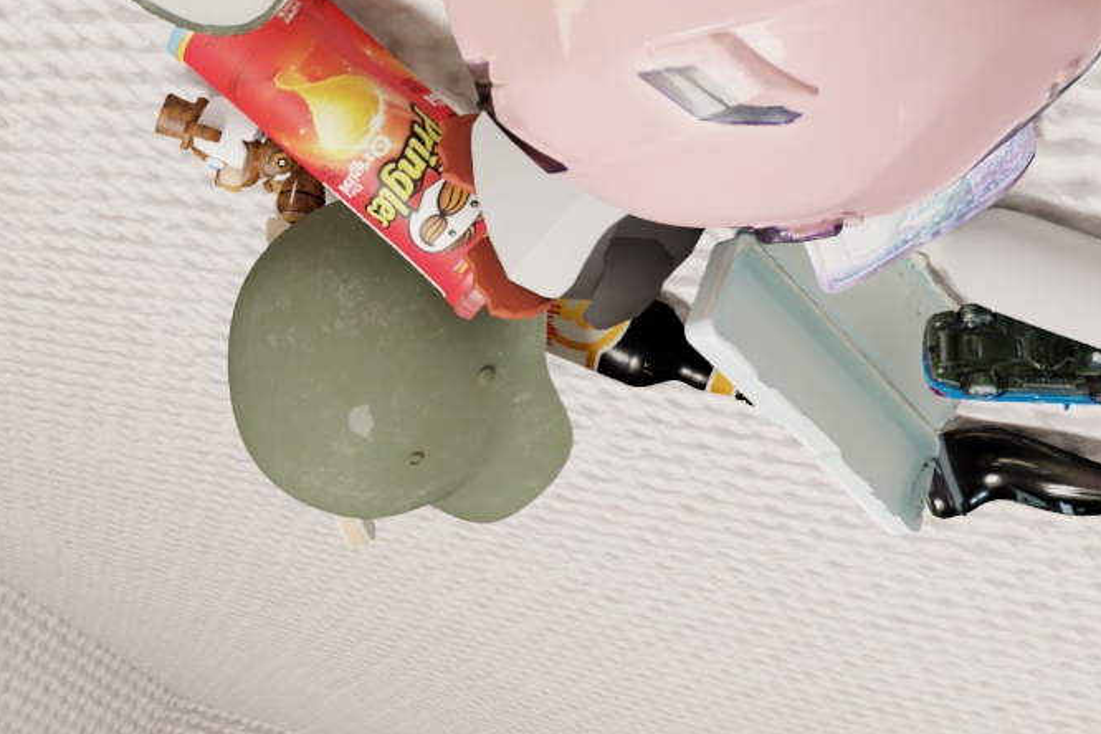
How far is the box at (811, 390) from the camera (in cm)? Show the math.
Opposite edges: (713, 247), (935, 462)
Real size across the line of sight ~ 16.6 cm
Size in the image = sqrt((935 - 713)**2 + (462 - 247)**2) = 309 px
Focal length ~ 1520 px
Depth = focal length * real size / size in the image = 1520 * 16.6 / 309 = 81.7 cm
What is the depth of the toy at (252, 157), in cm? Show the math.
Opposite edges: (169, 94), (302, 218)
Real size across the line of sight ~ 11.7 cm
Size in the image = sqrt((302 - 169)**2 + (218 - 94)**2) = 182 px
Depth = focal length * real size / size in the image = 1520 * 11.7 / 182 = 97.7 cm
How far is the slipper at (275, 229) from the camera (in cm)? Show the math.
Opposite edges: (271, 216), (361, 548)
Real size across the line of sight ~ 25.4 cm
Size in the image = sqrt((361 - 271)**2 + (548 - 216)**2) = 344 px
Depth = focal length * real size / size in the image = 1520 * 25.4 / 344 = 112.2 cm
